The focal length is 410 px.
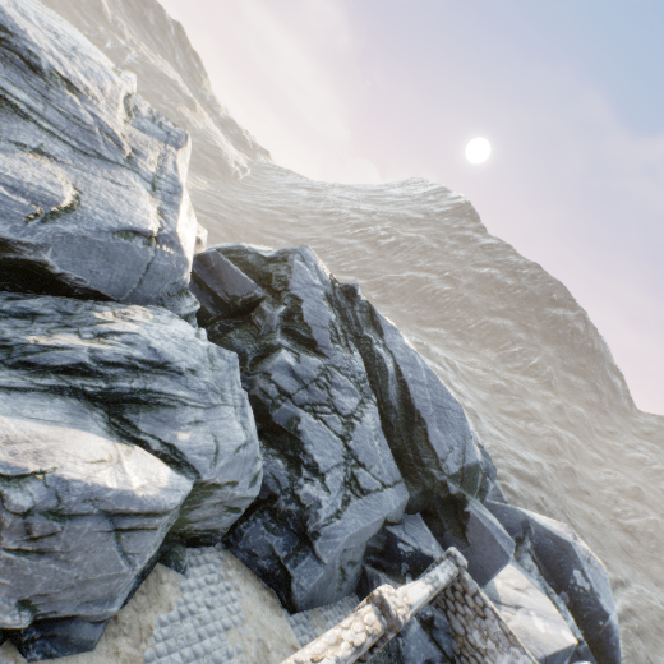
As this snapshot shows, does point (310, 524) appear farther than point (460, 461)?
No

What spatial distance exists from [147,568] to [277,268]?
11.7m

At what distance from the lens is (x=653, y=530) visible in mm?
49555

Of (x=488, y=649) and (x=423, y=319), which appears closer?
(x=488, y=649)

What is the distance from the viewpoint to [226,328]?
15769 millimetres

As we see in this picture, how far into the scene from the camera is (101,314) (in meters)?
9.36

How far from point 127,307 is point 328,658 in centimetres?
863

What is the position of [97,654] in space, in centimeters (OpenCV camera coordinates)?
(-371, 513, 647)

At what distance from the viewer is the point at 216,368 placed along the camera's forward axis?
10.6 m

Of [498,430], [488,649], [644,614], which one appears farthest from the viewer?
[498,430]

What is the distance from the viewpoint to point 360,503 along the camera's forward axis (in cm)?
1159

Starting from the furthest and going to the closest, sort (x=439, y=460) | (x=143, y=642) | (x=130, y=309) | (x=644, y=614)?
(x=644, y=614) > (x=439, y=460) > (x=130, y=309) > (x=143, y=642)

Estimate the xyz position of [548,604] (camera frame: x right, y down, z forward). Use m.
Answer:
(8.61, 10.85, 15.91)

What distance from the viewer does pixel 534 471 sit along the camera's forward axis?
1730 inches

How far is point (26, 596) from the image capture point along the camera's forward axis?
18.8 ft

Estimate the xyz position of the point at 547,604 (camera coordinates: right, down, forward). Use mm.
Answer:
(8523, 10797, 15835)

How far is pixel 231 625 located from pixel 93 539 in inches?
169

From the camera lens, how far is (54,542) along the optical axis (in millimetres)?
5833

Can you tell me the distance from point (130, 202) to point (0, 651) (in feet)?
31.2

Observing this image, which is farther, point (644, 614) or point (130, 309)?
point (644, 614)

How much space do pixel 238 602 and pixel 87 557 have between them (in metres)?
4.50

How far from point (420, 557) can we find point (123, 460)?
10571mm

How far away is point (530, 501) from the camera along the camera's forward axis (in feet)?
123
